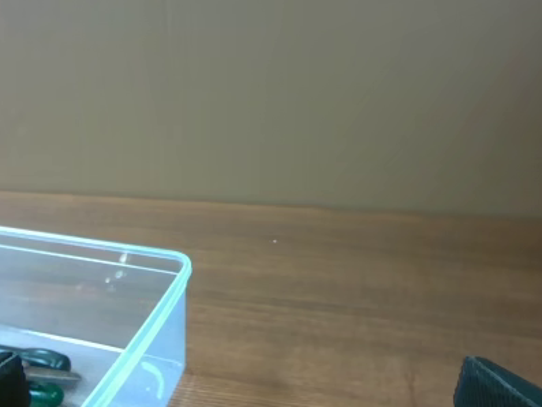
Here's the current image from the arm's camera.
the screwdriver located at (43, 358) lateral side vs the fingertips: left
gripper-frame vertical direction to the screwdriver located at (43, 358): down
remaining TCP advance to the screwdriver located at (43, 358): 7.6 inches
